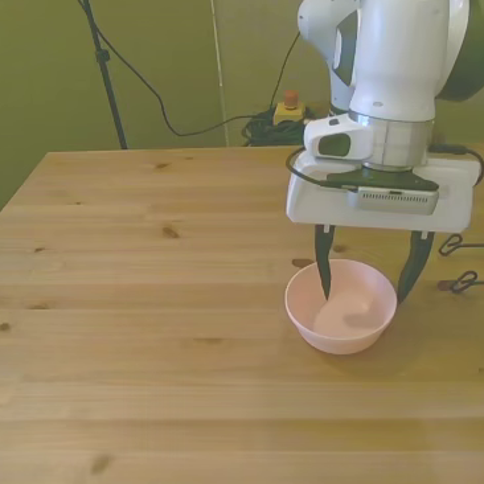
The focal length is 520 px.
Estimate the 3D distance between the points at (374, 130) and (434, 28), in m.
0.105
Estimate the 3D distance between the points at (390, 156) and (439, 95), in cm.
13.4
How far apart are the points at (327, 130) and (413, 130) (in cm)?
8.6
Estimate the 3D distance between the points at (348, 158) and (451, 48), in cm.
17.0
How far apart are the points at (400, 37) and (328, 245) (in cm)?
23.2
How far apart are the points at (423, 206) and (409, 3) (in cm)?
20.8
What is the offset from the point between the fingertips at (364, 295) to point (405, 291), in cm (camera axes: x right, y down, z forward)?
4.4, -0.8, -1.5
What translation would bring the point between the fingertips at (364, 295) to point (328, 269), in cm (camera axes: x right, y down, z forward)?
-4.4, -3.5, -2.4
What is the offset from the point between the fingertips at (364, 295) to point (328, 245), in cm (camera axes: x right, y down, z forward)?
-4.5, -6.3, -3.4
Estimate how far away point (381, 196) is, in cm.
54.9
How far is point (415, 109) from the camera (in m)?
0.496
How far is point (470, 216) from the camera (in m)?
0.555
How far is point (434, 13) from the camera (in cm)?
46.9
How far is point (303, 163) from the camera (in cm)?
53.1
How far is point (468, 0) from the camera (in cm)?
59.4
